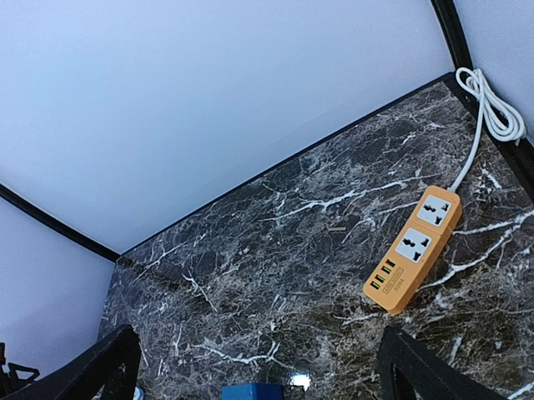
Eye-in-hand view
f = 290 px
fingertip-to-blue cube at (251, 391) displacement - left by 0.010 m, down by 0.246 m and forward by 0.103 m
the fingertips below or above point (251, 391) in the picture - above
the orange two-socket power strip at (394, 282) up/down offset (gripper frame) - down by 0.119 m
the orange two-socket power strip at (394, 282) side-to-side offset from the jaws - right by 0.149 m
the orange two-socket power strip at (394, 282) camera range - 0.286 m
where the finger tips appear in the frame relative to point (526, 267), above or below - below
